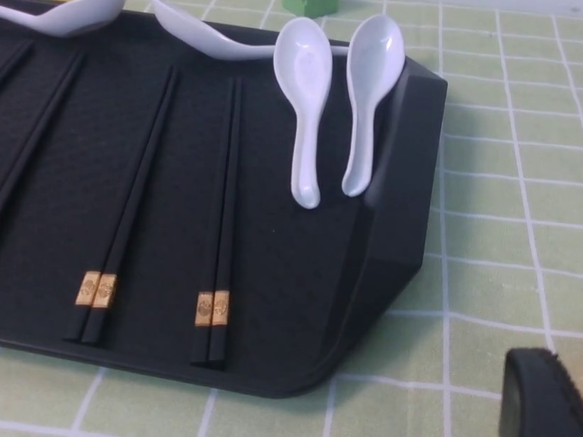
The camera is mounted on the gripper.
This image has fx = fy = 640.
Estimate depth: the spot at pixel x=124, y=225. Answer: 347 mm
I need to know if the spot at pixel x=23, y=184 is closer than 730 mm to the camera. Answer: yes
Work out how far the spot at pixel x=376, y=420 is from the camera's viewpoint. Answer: 262 mm
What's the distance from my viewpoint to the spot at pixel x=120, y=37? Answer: 510 mm
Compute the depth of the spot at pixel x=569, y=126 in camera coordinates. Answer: 428 mm
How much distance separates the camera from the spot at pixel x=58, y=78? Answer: 459 mm
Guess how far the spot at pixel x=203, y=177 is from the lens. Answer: 384 mm
